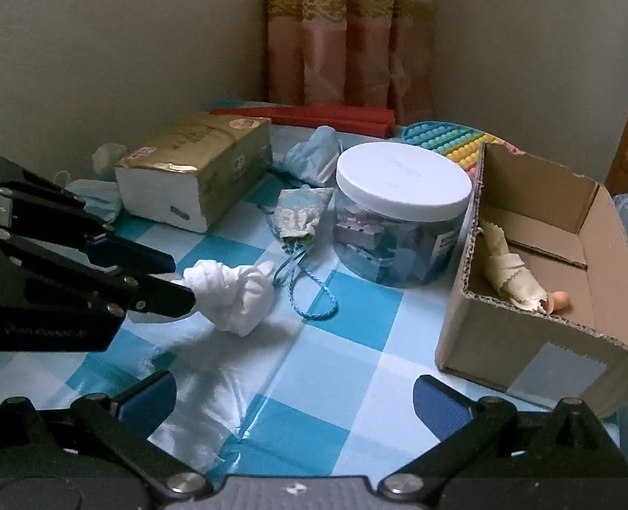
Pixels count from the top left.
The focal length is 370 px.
what is distance of point 249,85 to the camera
Use inches.
26.1
Where along the depth axis is the cream cloth near 507,273, counting from the camera in inches?
9.5
How much farther into the scene does point 238,240 lie than point 469,254 in inches?
4.1
point 244,124 vs the open cardboard box near 531,362, which is further away
point 244,124
How much distance lies between the cream cloth near 507,273 and the open cardboard box near 531,362, point to point in inches?
3.5
What's the distance from my viewpoint to point 493,303 in inches?
6.3
